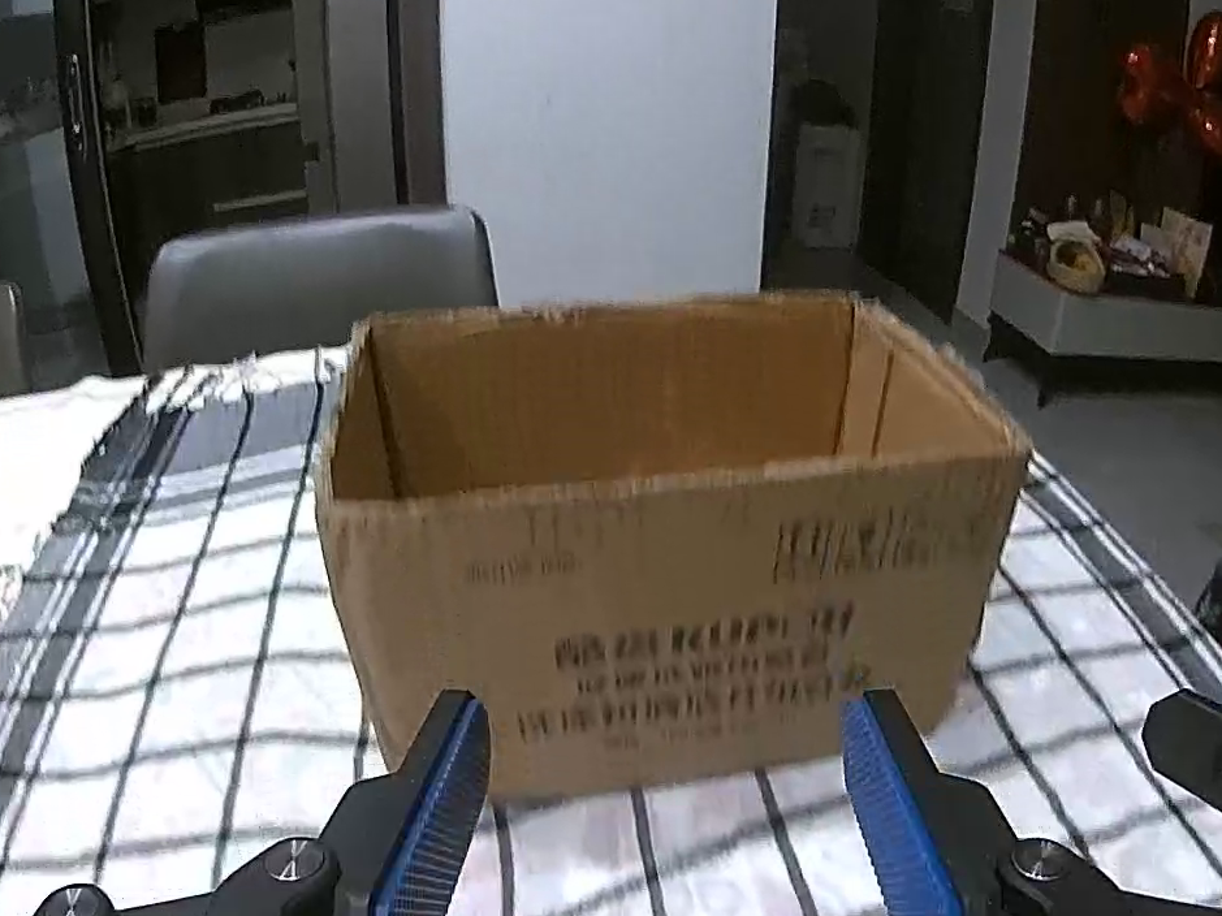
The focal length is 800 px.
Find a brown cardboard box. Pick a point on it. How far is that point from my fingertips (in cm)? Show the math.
Where the fingertips would meet: at (664, 711), depth: about 13.1 cm
Brown cardboard box: at (664, 531), depth: about 23.1 cm
Ahead = object depth - fingertip depth = 23.1 - 13.1 = 10.0 cm
Right of the fingertips: about 0.0 cm
Down from the fingertips: about -2.7 cm
Straight-line distance = sqrt(ahead^2 + right^2 + down^2) = sqrt(10.0^2 + 0.0^2 + (-2.7)^2) = 10.4 cm
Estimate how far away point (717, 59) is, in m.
1.26
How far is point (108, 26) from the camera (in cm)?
252.3
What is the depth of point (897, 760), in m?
0.10
